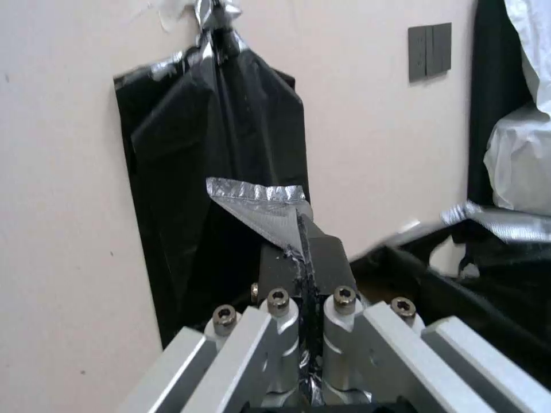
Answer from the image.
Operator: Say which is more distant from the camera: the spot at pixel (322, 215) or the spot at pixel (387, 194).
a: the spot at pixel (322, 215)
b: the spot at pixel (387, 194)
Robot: b
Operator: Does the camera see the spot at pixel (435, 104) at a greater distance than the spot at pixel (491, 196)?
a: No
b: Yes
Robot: a
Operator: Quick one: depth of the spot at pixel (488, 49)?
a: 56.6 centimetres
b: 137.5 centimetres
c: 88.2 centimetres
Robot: c
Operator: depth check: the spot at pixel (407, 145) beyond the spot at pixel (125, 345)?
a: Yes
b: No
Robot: a
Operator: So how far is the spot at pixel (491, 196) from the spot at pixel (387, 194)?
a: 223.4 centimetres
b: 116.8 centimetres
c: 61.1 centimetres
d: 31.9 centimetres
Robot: c
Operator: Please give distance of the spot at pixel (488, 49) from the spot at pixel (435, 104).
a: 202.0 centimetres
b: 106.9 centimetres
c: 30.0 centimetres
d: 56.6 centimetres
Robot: c
